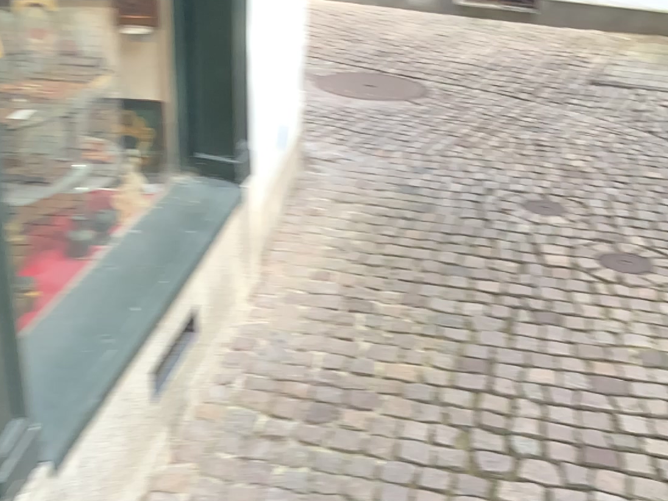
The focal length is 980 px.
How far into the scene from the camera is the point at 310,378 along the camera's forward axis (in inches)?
110

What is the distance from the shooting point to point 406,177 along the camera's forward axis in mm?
4551

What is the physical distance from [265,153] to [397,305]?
3.75 feet

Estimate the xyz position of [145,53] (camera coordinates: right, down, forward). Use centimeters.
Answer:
(-57, -59, 297)

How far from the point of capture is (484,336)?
10.3 ft

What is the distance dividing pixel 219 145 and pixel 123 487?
4.21ft

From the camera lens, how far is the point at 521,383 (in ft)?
9.41

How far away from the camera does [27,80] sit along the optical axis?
103 inches

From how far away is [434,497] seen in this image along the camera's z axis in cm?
232

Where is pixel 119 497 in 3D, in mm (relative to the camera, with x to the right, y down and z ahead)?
(-469, 537, 2078)

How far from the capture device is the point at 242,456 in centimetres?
241

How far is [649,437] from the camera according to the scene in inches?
104

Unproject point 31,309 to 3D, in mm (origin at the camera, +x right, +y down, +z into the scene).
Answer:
(-694, 135, 2209)

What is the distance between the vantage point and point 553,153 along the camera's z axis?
509 centimetres
